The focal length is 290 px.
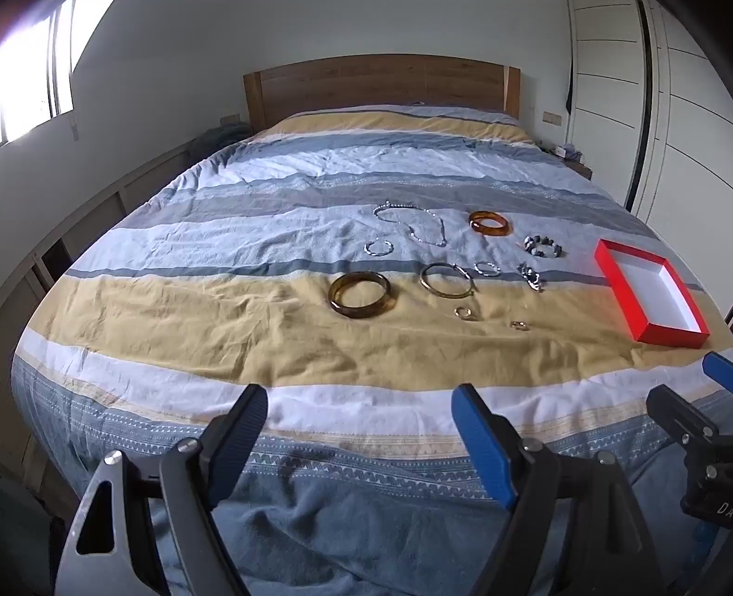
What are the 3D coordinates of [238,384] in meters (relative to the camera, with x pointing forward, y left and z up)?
(0.256, 0.128, -0.085)

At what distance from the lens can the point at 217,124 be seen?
5.421 feet

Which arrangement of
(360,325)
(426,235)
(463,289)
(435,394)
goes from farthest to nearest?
1. (426,235)
2. (463,289)
3. (360,325)
4. (435,394)

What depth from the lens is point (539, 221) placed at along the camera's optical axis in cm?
48.0

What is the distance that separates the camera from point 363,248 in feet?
1.347

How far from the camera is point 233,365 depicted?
272 millimetres

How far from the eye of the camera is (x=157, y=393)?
233mm

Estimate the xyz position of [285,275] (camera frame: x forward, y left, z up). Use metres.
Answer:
(0.378, 0.110, 0.032)

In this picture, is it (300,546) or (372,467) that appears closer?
(300,546)

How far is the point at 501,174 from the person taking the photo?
28.49 inches

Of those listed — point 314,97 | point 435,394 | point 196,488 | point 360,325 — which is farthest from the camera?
point 314,97

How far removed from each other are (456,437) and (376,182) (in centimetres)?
58.4

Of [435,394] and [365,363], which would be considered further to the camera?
[365,363]

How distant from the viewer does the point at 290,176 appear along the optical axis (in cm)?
72.2

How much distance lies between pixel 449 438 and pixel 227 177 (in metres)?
0.953

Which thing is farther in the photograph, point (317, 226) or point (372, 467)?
point (317, 226)

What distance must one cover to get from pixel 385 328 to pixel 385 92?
5.981ft

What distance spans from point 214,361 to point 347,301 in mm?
166

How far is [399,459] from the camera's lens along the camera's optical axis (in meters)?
0.180

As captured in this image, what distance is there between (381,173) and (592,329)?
61.1 cm

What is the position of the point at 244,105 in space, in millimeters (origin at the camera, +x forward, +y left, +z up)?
(1578, 865, 1401)

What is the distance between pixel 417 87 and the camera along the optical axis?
146.1 centimetres

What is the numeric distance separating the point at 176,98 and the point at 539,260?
2.196m
